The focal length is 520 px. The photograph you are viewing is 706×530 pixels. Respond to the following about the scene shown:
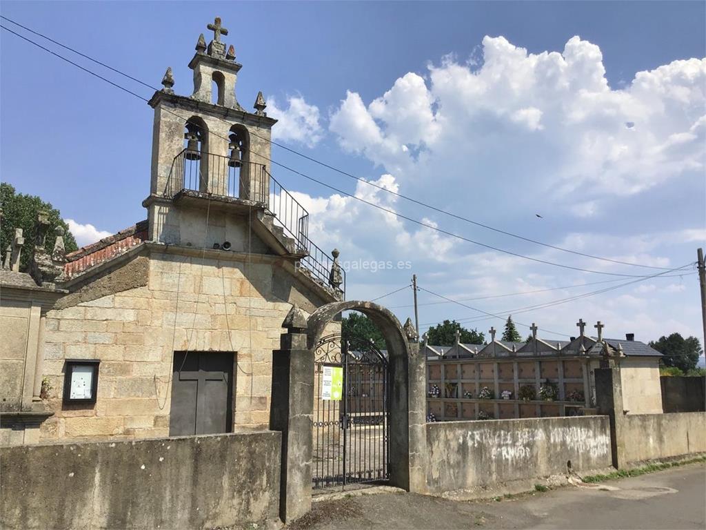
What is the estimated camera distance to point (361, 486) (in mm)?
8523

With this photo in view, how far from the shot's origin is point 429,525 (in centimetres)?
753

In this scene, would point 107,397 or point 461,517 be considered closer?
point 461,517

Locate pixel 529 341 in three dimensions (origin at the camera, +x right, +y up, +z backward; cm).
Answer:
(681, -293, -1994)

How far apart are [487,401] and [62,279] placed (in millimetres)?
15642

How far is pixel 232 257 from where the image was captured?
37.9 ft

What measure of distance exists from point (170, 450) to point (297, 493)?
1.95m

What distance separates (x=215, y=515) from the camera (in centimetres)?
631

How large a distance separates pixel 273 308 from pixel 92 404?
412cm

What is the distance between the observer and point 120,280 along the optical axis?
407 inches

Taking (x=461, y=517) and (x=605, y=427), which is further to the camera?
(x=605, y=427)

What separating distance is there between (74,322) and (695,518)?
1165 cm

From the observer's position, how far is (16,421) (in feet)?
20.6

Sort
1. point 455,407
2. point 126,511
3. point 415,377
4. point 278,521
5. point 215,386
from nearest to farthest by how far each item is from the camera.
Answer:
1. point 126,511
2. point 278,521
3. point 415,377
4. point 215,386
5. point 455,407

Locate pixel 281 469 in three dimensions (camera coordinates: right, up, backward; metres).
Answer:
(-0.97, -2.78, -7.04)

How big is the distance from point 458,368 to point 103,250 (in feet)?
50.6

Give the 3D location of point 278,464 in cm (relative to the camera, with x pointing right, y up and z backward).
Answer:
(-100, -270, -702)

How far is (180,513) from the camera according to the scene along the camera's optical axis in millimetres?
6008

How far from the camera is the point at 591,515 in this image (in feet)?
29.0

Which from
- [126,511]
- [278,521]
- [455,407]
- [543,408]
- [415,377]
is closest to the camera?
[126,511]

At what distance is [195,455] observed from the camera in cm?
623

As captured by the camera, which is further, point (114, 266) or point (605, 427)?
point (605, 427)

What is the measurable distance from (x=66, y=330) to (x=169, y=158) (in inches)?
163
